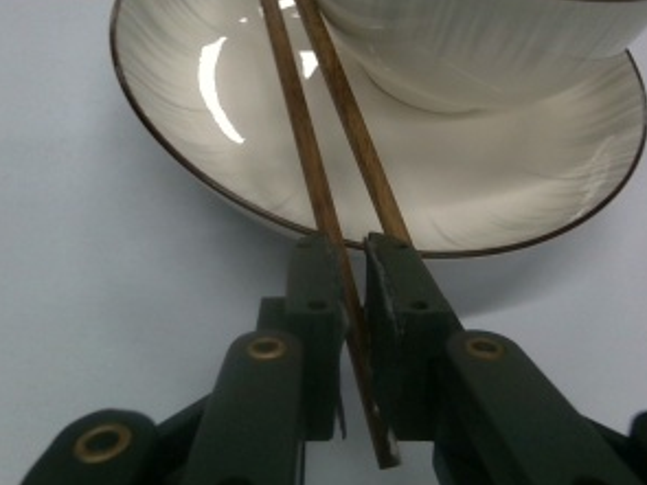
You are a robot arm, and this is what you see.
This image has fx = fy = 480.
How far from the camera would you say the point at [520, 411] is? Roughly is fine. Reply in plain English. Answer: The point at [520, 411] sits about 6 cm away.
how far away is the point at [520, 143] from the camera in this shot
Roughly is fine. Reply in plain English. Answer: Close to 18 cm.
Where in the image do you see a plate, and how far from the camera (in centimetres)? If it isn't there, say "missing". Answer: [200, 113], 16 cm
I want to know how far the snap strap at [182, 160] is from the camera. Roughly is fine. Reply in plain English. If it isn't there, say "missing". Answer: missing
